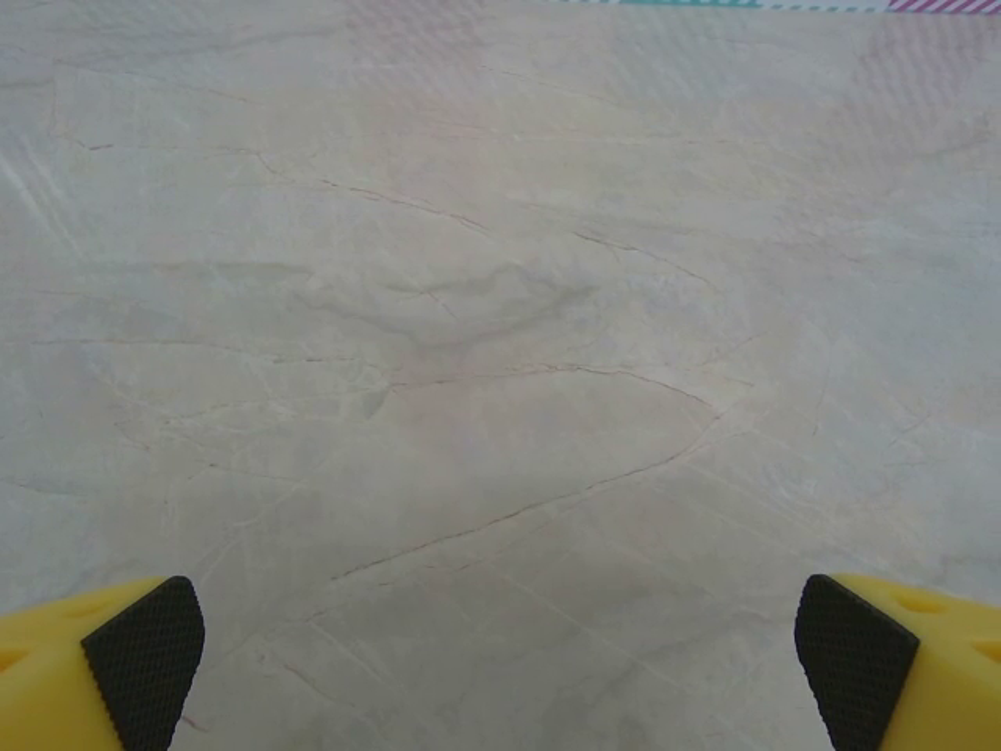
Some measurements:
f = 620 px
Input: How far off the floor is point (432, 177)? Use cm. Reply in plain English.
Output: It's 0.0 cm up.
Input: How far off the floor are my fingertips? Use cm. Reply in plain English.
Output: I'd estimate 5.6 cm.
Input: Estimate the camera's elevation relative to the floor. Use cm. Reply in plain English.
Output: The camera is at 15.2 cm.
